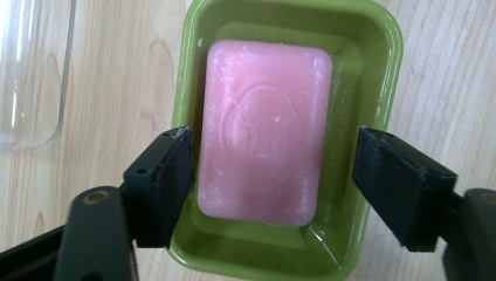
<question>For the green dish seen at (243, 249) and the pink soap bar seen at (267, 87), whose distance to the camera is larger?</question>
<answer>The green dish</answer>
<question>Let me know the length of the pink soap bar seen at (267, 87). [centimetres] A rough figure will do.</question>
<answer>7 centimetres</answer>
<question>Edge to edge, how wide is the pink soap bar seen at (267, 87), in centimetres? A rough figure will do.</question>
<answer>5 centimetres</answer>
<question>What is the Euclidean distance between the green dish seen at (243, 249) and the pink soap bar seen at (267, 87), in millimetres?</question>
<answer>81 millimetres</answer>
